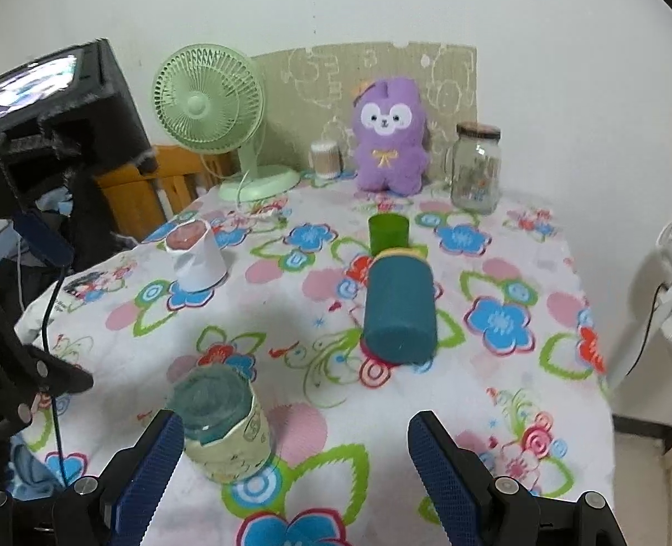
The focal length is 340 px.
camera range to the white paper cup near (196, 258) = 37.5 centimetres
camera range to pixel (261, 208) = 59.1 centimetres
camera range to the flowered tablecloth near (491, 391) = 25.5 centimetres
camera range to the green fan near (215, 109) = 49.3 centimetres
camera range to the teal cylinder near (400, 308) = 27.4 centimetres
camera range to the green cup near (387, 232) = 39.7 centimetres
